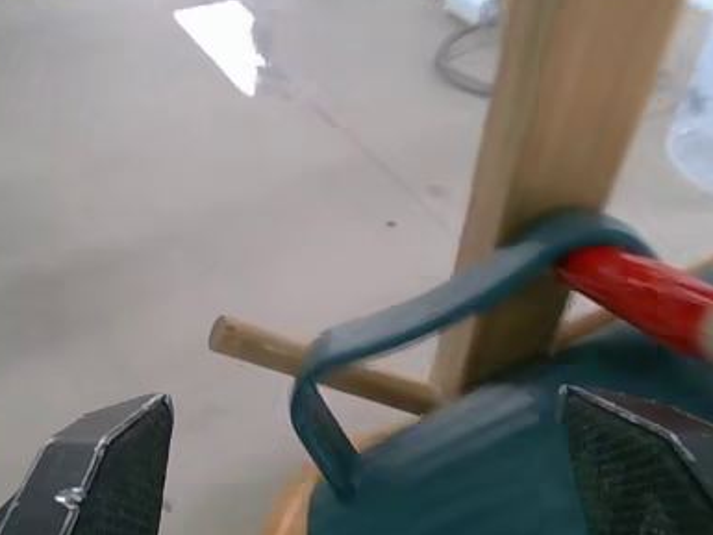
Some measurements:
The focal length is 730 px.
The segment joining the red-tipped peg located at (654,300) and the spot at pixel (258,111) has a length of 39 cm.
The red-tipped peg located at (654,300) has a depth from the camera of 13 cm.
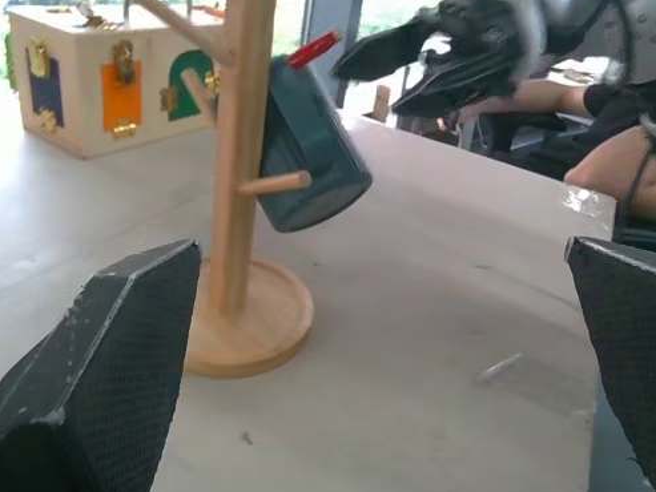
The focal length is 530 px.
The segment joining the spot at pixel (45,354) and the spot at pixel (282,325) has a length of 29 cm.
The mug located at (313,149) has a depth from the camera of 29 cm.
